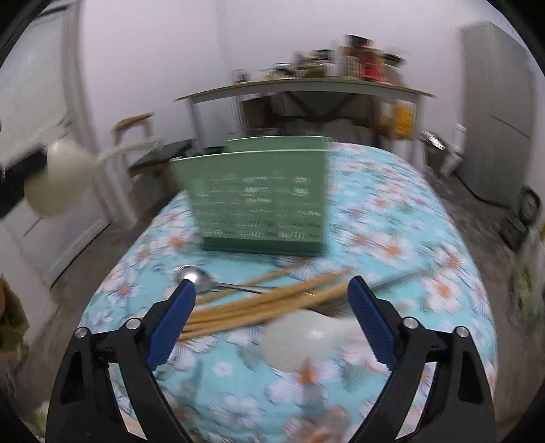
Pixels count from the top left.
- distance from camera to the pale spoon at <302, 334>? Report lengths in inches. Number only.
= 7.0
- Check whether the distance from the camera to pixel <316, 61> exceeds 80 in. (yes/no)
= No.
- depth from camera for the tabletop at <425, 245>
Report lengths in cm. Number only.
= 24.4
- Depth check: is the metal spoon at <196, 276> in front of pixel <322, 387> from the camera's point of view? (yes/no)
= No.
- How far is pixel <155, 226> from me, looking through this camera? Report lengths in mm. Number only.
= 353
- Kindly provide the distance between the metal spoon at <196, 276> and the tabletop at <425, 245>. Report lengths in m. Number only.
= 0.325
